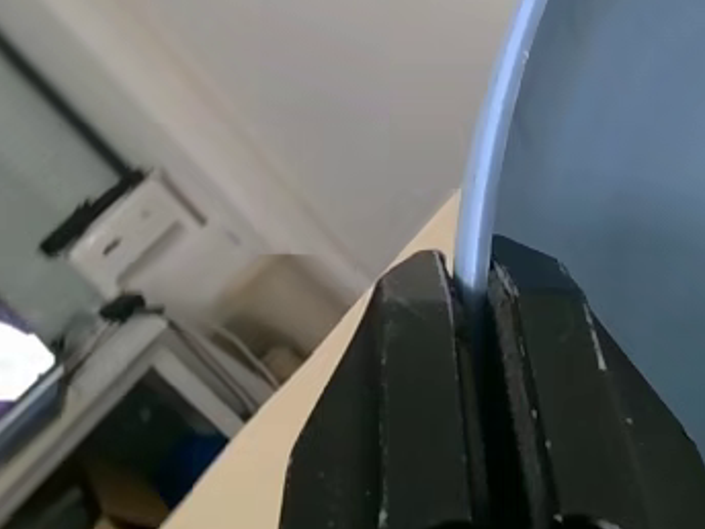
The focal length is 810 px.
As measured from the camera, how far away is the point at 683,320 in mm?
125

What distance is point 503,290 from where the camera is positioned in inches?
3.05

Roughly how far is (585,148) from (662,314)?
0.029 meters

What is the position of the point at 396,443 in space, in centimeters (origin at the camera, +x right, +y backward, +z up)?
(0.4, -6.4, -1.4)

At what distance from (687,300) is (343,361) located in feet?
0.242

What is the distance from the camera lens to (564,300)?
0.248 feet

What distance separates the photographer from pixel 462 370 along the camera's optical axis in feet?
0.233

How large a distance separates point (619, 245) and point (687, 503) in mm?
62

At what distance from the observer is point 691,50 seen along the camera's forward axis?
126mm

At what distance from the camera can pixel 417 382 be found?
69mm

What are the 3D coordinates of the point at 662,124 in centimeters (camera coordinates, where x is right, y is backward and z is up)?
(4.9, -12.4, 2.2)

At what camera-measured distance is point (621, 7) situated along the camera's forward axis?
0.374ft

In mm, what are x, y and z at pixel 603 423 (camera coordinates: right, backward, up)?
(20, -65, -13)

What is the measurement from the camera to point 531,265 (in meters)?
0.081

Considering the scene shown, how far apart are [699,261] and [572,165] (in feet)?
0.104

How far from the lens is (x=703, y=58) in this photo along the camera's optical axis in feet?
0.420
